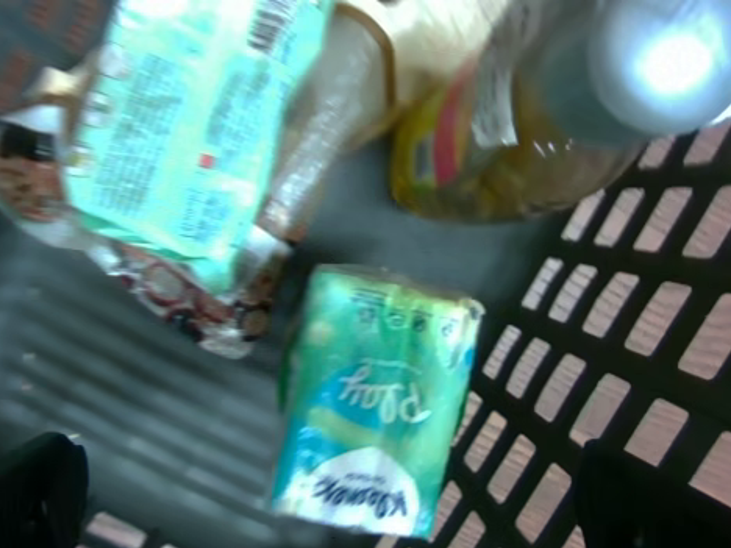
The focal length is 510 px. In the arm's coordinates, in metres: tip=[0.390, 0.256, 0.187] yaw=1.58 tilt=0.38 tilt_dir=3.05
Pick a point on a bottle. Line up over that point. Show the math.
Bottle: pixel (600, 75)
Spot straight below the gripper: (313, 385)
Gap right in the image ~ 0.049 m
Gap up in the image ~ 0.072 m
Image right, in the arm's axes = (cos(yaw), sin(yaw)) = (cos(1.58), sin(1.58)) = (-0.009, 1.000)
Image up, in the arm's axes = (-sin(yaw), cos(yaw)) = (-1.000, -0.009)
Move = gap right * image right + gap up * image up = 0.049 * (-0.009, 1.000) + 0.072 * (-1.000, -0.009) = (-0.072, 0.048) m
Target = tip + move = (0.390, 0.256) + (-0.072, 0.048) = (0.318, 0.304) m
Distance to move = sqrt((-0.072)**2 + 0.048**2) = 0.087 m
Lined up already (within 0.02 m)? 0.087 >= 0.02, so no
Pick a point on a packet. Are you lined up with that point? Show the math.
Packet: pixel (378, 361)
Spot straight below the gripper: (313, 385)
Gap right in the image ~ 0.018 m
Gap up in the image ~ 0.008 m
Image right, in the arm's axes = (cos(yaw), sin(yaw)) = (cos(1.58), sin(1.58)) = (-0.009, 1.000)
Image up, in the arm's axes = (-sin(yaw), cos(yaw)) = (-1.000, -0.009)
Move = gap right * image right + gap up * image up = 0.018 * (-0.009, 1.000) + 0.008 * (-1.000, -0.009) = (-0.008, 0.018) m
Target = tip + move = (0.390, 0.256) + (-0.008, 0.018) = (0.382, 0.274) m
Distance to move = sqrt((-0.008)**2 + 0.018**2) = 0.01970 m
Lined up (within 0.02 m)? 0.01970 < 0.02, so yes
